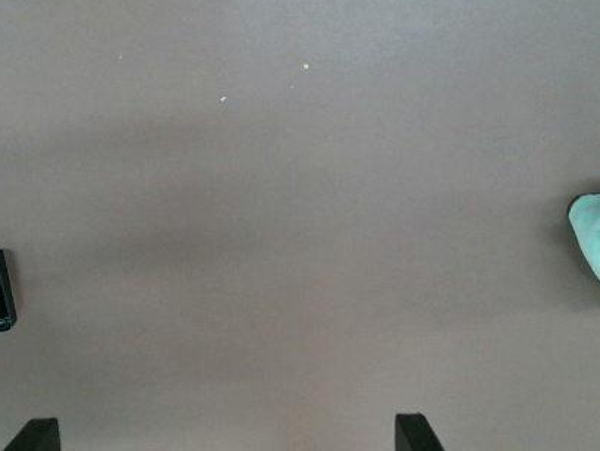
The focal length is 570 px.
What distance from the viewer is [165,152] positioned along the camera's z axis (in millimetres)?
522

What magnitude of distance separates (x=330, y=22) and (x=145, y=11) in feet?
0.53

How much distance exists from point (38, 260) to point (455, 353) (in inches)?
17.11

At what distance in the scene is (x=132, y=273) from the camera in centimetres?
55.4

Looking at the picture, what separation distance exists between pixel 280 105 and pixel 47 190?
9.24 inches

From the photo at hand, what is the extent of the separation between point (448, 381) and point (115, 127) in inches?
16.80

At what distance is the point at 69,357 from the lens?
57.6 centimetres

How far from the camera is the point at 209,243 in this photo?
55.1cm

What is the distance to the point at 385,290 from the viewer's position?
578 mm

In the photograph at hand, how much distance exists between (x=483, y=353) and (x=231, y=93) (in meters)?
0.37

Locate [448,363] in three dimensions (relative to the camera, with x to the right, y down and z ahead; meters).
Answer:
(0.155, 0.145, 0.607)

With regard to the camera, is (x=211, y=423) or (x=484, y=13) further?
(x=211, y=423)

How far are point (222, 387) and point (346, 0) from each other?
400 millimetres

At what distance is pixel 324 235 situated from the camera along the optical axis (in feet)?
1.83

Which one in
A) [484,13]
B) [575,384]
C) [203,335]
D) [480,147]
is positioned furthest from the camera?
[575,384]

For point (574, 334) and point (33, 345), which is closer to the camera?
point (33, 345)

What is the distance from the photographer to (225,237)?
1.805ft

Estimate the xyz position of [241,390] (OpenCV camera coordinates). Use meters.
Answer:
(-0.063, 0.174, 0.599)

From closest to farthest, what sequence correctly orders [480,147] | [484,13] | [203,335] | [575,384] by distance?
[484,13] < [480,147] < [203,335] < [575,384]

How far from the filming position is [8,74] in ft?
1.61

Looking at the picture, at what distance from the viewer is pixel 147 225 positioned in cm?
54.1

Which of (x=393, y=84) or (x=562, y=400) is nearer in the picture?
(x=393, y=84)

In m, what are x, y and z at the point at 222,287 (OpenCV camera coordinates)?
(-0.078, 0.061, 0.565)
